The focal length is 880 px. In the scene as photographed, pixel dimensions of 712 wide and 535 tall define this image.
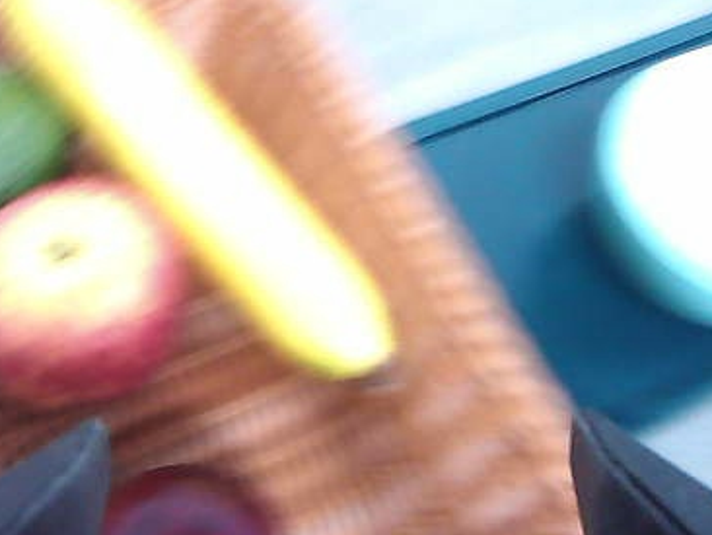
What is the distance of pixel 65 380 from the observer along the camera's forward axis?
10.55 inches

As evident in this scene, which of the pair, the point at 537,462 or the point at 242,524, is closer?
the point at 242,524

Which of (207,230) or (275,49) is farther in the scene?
(275,49)

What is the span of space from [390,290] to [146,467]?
10.4 cm

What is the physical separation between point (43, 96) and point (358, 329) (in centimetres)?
14.2

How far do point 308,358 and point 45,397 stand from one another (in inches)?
3.32

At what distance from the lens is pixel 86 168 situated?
330 mm

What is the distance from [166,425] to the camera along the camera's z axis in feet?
1.038

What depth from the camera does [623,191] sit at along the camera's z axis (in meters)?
0.349

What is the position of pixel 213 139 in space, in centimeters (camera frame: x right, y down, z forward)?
(-5.3, -4.7, 32.3)

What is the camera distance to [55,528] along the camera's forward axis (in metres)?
0.104

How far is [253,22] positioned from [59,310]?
0.507 ft

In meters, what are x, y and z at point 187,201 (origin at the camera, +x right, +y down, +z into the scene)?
(-0.060, -0.023, 0.311)

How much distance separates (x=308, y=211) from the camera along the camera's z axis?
345 mm

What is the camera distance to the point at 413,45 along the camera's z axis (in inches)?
16.87

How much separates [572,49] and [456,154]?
96 mm

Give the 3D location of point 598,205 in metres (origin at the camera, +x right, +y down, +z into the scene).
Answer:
(0.105, -0.027, 0.385)

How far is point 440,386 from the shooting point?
29.8 centimetres

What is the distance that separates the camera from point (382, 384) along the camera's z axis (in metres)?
0.314

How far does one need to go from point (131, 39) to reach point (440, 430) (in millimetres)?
177

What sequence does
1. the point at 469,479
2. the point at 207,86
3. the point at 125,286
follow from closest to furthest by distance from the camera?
1. the point at 125,286
2. the point at 469,479
3. the point at 207,86

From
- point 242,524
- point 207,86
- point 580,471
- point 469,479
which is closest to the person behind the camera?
point 580,471

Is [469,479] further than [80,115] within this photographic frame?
No
